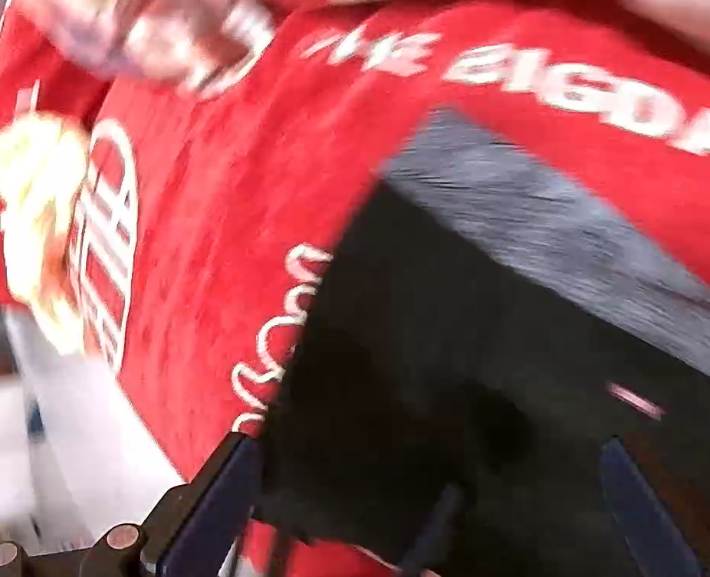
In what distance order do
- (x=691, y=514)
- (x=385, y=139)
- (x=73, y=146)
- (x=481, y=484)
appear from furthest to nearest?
(x=73, y=146)
(x=385, y=139)
(x=481, y=484)
(x=691, y=514)

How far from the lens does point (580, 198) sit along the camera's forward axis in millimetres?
196

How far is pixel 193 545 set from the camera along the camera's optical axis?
8.0 cm

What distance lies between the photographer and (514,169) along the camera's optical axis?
0.689 feet

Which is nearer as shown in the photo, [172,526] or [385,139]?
[172,526]

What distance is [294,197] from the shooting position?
0.300 metres

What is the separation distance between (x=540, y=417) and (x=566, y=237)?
0.273 feet

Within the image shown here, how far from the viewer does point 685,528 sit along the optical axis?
6.3 centimetres

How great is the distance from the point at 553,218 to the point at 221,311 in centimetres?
24.3

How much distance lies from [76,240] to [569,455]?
22.62 inches

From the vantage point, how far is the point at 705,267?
17.7cm

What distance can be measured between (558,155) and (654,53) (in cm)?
8.0

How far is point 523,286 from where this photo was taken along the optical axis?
20.4 cm

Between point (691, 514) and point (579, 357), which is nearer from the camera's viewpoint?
point (691, 514)

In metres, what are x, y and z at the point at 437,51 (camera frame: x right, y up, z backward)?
(0.043, 0.138, -0.246)

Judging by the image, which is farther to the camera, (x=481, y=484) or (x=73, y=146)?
(x=73, y=146)

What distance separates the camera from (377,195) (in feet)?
0.808

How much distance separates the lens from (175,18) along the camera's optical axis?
0.935ft

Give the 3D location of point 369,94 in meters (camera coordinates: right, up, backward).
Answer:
(0.006, 0.118, -0.270)

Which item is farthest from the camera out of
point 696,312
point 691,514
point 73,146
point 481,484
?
point 73,146

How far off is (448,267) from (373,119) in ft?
0.352

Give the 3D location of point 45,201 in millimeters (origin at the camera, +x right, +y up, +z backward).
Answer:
(-406, 115, -508)

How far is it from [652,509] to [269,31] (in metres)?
0.363
